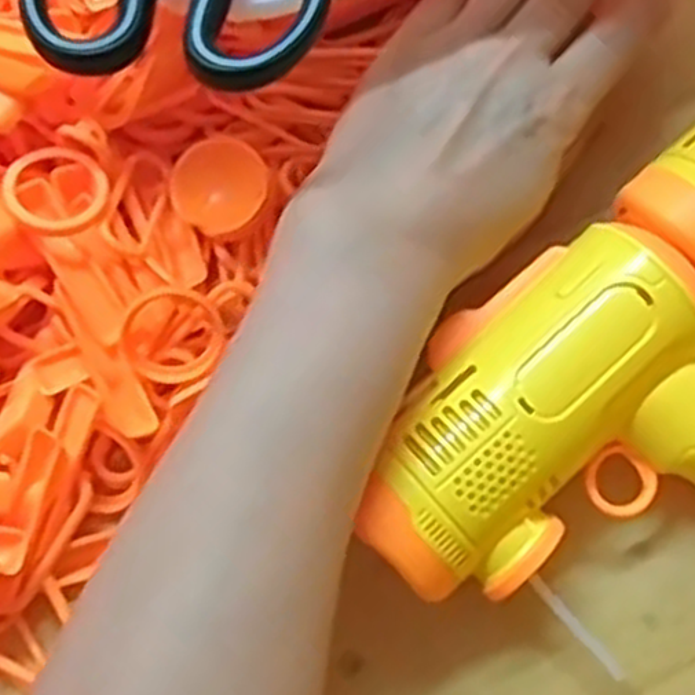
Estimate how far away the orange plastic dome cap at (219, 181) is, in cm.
37.8
